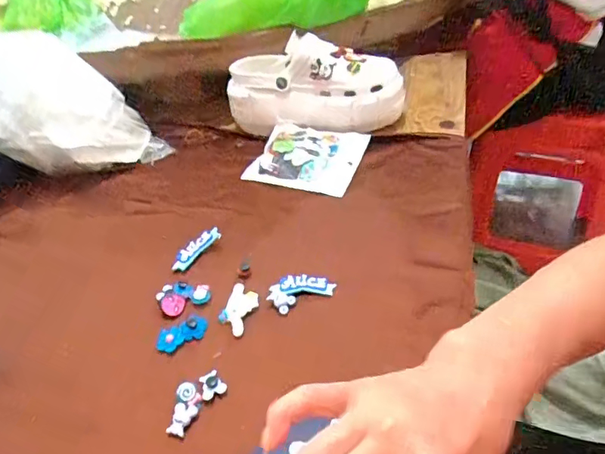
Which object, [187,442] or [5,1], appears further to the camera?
[5,1]

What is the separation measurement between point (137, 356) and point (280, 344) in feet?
0.438

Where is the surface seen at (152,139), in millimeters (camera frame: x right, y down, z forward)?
(-226, -131, 735)

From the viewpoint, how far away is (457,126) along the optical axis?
0.655m

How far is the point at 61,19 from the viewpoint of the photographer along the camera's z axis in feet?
3.020

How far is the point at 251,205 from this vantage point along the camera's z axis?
605mm

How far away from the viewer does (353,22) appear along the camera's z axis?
72.8 cm

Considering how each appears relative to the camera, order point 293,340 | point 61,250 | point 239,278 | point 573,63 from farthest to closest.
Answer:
point 573,63 > point 61,250 > point 239,278 > point 293,340

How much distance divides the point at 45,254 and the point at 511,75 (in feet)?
2.620

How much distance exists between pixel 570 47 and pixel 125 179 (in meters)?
0.773

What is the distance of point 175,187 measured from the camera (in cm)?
66.3

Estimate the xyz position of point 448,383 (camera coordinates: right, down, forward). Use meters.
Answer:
(0.076, 0.082, 0.254)

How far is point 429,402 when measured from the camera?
0.787 feet

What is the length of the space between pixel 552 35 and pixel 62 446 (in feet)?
2.922

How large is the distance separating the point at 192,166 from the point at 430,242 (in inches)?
14.57

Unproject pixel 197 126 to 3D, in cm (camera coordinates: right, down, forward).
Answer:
(-16.2, -15.5, 75.4)

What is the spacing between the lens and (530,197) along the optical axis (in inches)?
55.08

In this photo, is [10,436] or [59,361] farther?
[59,361]

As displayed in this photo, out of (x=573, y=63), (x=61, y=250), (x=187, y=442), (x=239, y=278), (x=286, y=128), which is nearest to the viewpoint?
(x=187, y=442)

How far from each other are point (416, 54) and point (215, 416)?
704mm

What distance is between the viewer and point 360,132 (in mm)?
675

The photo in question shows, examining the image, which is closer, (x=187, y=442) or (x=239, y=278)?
(x=187, y=442)

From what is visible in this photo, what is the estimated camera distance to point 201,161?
0.713 metres
